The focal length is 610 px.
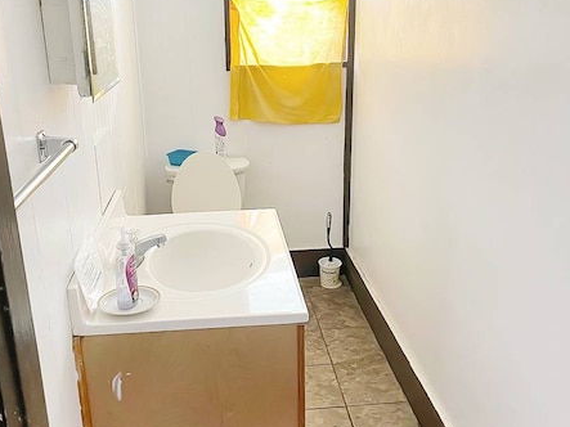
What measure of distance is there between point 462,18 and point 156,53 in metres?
1.59

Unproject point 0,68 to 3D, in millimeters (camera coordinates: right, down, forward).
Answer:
(-443, -226, 918)

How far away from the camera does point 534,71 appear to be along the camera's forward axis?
1.34m

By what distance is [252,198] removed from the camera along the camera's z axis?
3.11 meters

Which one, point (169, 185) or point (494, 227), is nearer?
point (494, 227)

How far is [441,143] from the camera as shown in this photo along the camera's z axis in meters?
1.88

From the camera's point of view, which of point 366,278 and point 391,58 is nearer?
point 391,58

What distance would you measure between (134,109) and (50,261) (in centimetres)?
154

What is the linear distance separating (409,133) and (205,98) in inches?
45.2

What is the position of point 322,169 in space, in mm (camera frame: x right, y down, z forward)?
(185, -225, 3100)

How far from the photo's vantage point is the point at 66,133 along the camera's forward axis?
1.31 meters

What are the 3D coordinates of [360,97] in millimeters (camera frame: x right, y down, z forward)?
(344, -533, 2816)

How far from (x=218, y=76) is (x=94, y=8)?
65.3 inches

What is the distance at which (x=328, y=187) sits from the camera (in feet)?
10.3

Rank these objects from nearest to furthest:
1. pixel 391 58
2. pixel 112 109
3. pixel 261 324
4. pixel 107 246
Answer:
pixel 261 324 → pixel 107 246 → pixel 112 109 → pixel 391 58

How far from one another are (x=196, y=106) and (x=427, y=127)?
132cm

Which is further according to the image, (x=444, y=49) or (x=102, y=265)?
(x=444, y=49)

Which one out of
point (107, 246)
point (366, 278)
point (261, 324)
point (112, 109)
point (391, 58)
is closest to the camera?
point (261, 324)

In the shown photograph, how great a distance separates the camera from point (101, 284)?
4.78ft

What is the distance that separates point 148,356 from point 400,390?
1287 millimetres

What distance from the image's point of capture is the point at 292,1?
9.18 feet

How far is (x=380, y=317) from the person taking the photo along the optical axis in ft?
8.61

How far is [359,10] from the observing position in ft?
9.10
